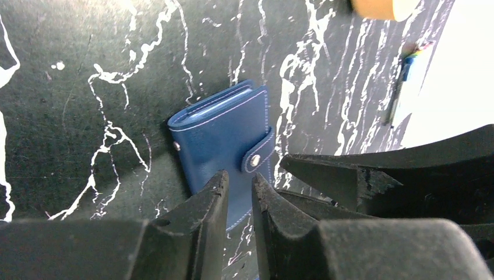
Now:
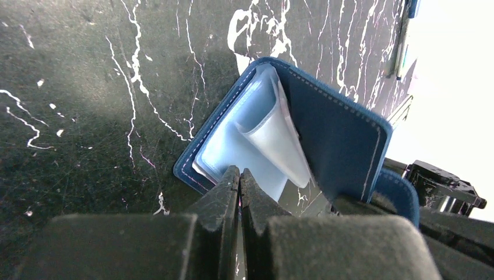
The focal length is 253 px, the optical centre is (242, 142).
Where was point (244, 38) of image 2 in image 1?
[290, 71]
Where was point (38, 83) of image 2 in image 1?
[200, 71]
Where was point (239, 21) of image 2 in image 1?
[289, 60]
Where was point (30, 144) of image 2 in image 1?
[187, 99]
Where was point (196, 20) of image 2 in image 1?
[268, 56]
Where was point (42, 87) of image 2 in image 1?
[201, 74]
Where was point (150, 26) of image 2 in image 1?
[248, 54]
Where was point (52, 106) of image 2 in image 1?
[201, 83]
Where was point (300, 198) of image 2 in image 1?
hidden
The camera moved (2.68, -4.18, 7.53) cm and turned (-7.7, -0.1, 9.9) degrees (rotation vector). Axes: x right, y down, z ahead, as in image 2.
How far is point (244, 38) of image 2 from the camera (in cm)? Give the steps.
Match in image 1: (290, 71)
Lens distortion: small
With the camera's turn undone = (290, 71) rotated by (7.7, 0.1, -9.9) degrees = (276, 25)
Shift in x = 276 - 244 = 32 px
Pixels from centre = 276 - 242 = 34 px
Depth = (focal length * move right - pixels from centre * move ahead) / shift = (253 * 2.68 - 34 * 7.53) / 32 = (678.04 - 256.02) / 32 = 422.02 / 32 = 13.2 cm
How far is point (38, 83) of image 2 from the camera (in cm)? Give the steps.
Match in image 1: (200, 71)
Lens distortion: small
With the camera's turn undone = (200, 71) rotated by (7.7, 0.1, -9.9) degrees = (183, 42)
Shift in x = 183 - 38 = 145 px
Pixels from centre = 183 - 242 = -59 px
Depth = (focal length * move right - pixels from centre * move ahead) / shift = (253 * 2.68 - (-59) * 7.53) / 145 = (678.04 - (-444.27)) / 145 = 1122.31 / 145 = 7.7 cm
